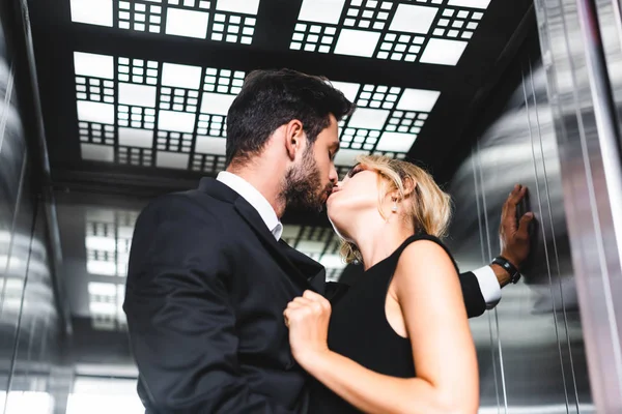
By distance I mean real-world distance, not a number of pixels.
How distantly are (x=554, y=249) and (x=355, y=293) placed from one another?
81cm

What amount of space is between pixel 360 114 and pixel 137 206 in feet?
5.29

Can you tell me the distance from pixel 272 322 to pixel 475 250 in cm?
169

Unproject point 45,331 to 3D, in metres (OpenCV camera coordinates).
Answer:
(-1.74, 0.82, 4.55)

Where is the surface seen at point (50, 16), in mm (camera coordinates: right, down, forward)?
(-940, -690, 2502)

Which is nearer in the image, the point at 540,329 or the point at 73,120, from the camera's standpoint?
the point at 540,329

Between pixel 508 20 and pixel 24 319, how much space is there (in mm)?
2705

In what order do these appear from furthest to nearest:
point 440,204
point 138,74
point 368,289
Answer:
1. point 138,74
2. point 440,204
3. point 368,289

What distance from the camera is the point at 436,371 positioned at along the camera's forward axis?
1.57 meters

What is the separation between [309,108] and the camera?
87.0 inches

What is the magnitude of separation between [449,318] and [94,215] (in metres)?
3.20

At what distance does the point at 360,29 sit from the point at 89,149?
1.67 m

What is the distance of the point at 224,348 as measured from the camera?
150cm

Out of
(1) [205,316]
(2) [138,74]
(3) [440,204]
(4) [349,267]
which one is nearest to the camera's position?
(1) [205,316]

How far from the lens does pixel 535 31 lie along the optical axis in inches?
102

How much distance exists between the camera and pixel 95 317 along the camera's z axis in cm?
619

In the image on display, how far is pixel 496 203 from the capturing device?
2.92 meters

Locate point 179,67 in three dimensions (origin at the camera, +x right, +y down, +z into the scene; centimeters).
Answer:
(-54, -57, 284)

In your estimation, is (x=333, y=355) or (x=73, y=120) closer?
(x=333, y=355)

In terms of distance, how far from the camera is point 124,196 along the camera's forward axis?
3930mm

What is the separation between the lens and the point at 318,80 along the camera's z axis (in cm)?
230

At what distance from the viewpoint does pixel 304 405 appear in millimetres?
1727
